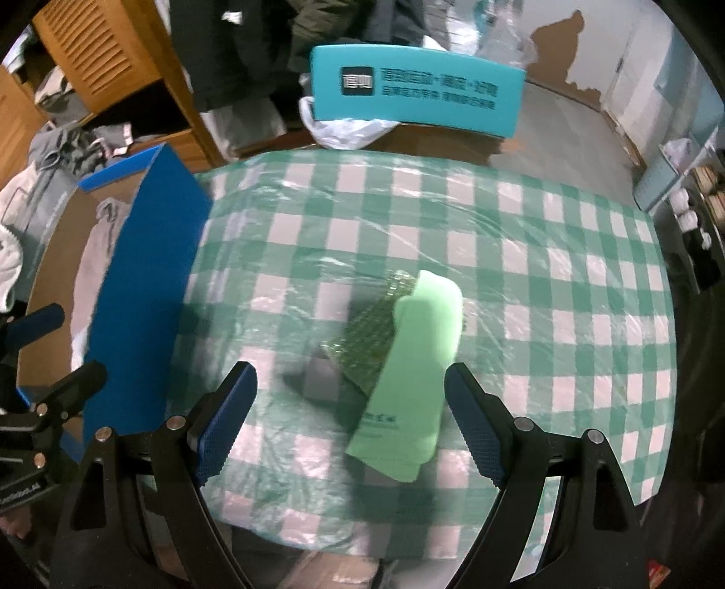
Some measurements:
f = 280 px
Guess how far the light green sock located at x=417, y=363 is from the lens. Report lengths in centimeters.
Roughly 21.8 centimeters from the viewpoint.
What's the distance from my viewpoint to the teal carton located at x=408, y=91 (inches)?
The camera is 13.5 inches from the teal carton located at x=408, y=91.
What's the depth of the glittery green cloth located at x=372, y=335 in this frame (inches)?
Close to 9.1 inches.
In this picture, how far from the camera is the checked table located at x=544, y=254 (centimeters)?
The checked table located at x=544, y=254 sits about 24.7 centimeters away.
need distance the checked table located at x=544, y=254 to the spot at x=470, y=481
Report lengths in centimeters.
It's about 23.6 centimeters.
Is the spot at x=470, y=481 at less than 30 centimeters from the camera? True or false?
true
